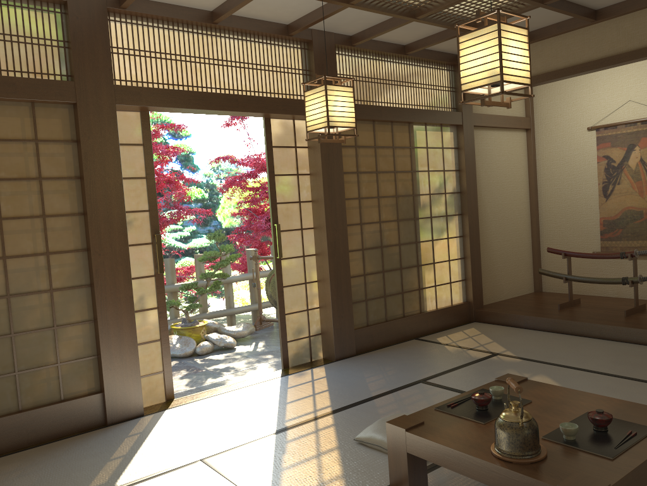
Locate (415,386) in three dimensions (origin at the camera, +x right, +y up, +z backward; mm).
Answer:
(698, -1087, -4257)

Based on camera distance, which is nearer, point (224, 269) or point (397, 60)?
point (397, 60)

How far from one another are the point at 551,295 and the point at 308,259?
3488 mm

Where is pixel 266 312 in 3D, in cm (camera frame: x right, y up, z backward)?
(-92, -113, -909)

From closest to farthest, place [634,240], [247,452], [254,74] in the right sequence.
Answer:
1. [247,452]
2. [254,74]
3. [634,240]

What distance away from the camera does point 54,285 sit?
377 cm

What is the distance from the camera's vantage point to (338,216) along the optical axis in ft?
17.0

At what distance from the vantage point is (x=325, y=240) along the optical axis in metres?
5.09

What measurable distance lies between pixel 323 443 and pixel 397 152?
3306mm

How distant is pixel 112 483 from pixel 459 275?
439 cm

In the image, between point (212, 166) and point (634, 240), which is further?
point (212, 166)

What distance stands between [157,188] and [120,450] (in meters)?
4.88

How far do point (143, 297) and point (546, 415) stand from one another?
2.93 meters

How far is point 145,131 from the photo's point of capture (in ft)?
13.9

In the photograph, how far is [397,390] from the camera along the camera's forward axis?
4186 millimetres

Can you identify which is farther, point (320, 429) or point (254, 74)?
point (254, 74)

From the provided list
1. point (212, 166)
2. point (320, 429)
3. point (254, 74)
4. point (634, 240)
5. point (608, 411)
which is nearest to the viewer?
point (608, 411)

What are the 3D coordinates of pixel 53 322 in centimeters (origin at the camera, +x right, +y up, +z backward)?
(-182, -53, -377)

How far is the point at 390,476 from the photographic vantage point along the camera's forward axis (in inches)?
106

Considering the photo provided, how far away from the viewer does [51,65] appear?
12.3 feet

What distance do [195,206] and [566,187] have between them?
6886 millimetres

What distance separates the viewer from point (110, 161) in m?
3.91

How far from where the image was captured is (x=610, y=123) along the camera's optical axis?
6.39 meters
